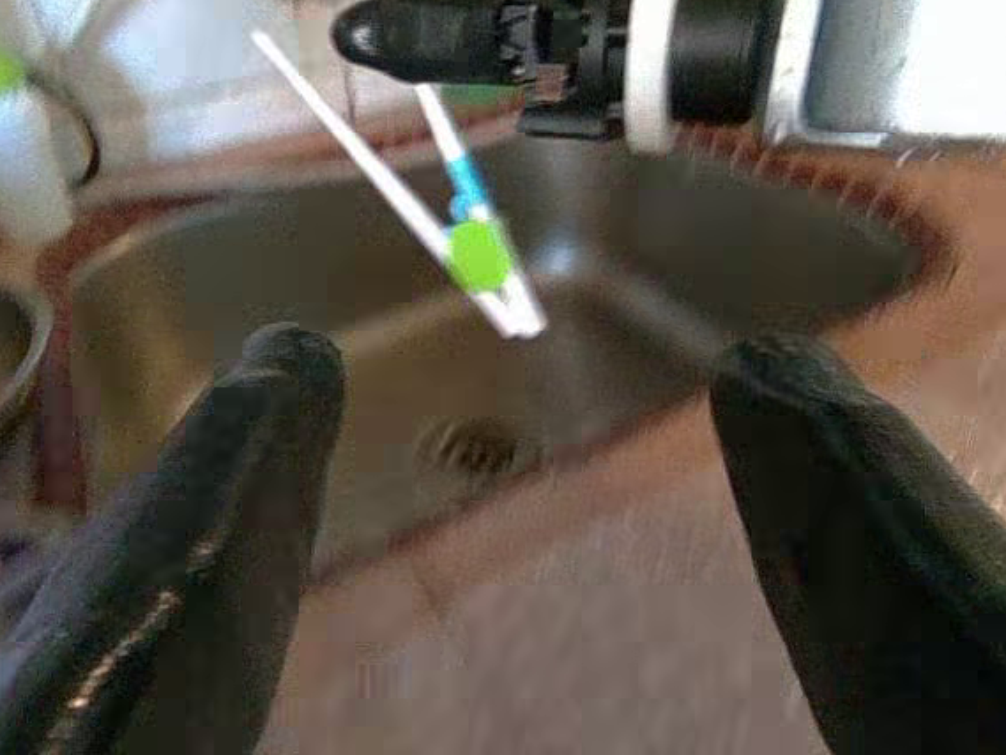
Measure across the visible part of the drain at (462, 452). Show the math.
Physical size ≈ 8.2 cm
Endpoints: (418, 452), (541, 452)
Apparent size = 541 - 418 = 123 px
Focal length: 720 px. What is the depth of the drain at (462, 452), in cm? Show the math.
Distance = focal length * physical size / apparent size = 720 * 8.2 / 123 = 48.0 cm
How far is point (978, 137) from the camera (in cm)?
16.6
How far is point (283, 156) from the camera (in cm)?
49.7
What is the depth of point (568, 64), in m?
0.213
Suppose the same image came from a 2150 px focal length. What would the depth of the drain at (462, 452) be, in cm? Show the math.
Distance = focal length * physical size / apparent size = 2150 * 8.2 / 123 = 143.3 cm
